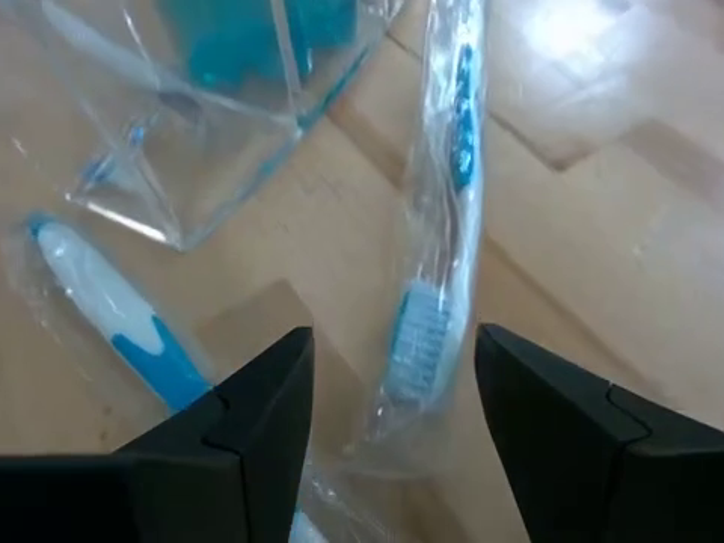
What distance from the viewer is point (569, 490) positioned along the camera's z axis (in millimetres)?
71

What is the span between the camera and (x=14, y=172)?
0.166 metres

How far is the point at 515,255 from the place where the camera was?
13.8 centimetres

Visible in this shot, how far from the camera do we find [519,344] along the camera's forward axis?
0.094 metres

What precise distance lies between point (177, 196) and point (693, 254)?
0.502 ft

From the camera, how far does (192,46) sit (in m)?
0.175

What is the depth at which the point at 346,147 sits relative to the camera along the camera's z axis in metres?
0.163

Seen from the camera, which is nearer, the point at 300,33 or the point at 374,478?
the point at 374,478

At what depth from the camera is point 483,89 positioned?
173mm

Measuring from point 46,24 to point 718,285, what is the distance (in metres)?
0.271

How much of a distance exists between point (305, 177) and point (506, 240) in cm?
6.5

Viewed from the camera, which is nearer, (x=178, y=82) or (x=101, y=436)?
(x=101, y=436)

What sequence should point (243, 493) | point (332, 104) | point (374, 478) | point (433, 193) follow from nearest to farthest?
1. point (243, 493)
2. point (374, 478)
3. point (433, 193)
4. point (332, 104)

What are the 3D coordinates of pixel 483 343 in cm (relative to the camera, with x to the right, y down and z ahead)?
(2.5, 1.5, 10.2)

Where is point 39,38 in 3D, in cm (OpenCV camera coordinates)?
(-13.8, -10.0, 20.6)

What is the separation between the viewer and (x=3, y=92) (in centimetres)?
18.9

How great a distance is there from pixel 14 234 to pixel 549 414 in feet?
0.530
